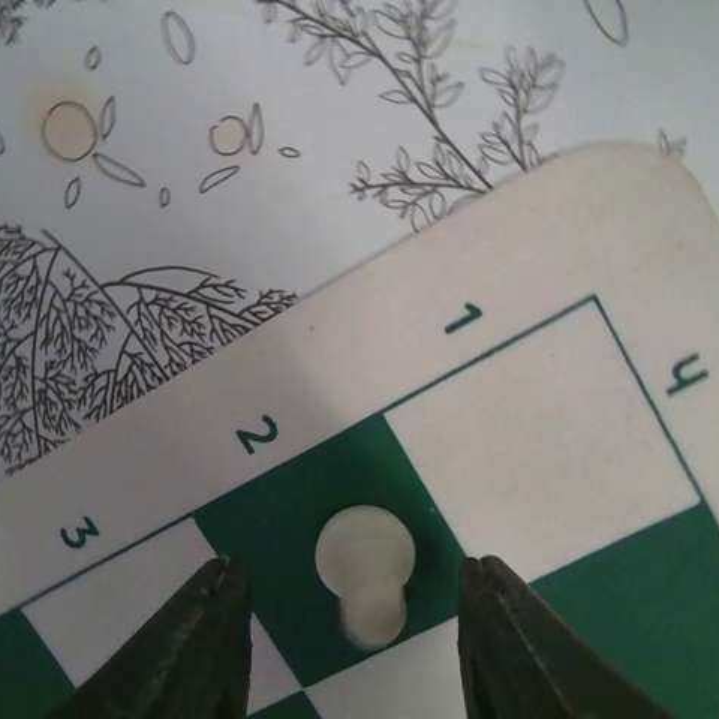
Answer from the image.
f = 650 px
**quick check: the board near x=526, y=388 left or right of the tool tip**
Right

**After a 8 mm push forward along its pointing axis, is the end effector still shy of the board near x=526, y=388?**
Yes

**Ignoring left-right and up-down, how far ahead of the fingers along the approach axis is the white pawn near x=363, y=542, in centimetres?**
0.8 cm

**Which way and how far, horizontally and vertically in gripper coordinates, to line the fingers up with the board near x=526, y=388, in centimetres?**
Right: 2.7 cm, then up: 2.4 cm

